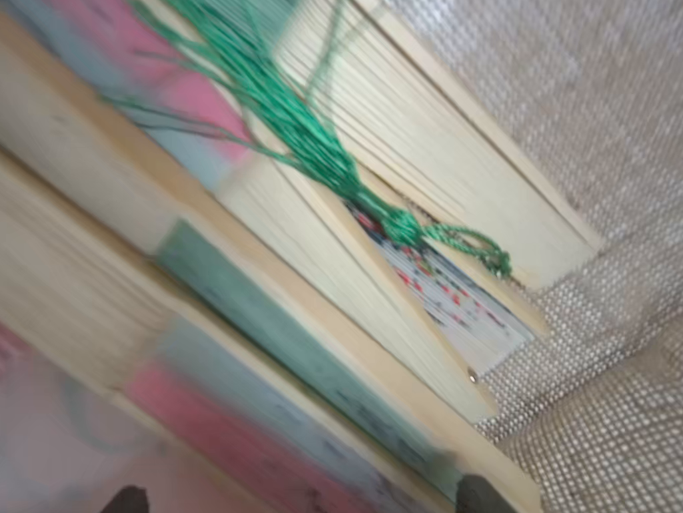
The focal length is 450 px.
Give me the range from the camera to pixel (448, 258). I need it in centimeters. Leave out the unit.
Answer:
13.3
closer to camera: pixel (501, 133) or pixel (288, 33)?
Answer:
pixel (288, 33)
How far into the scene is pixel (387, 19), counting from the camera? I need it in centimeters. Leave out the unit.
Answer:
11.4
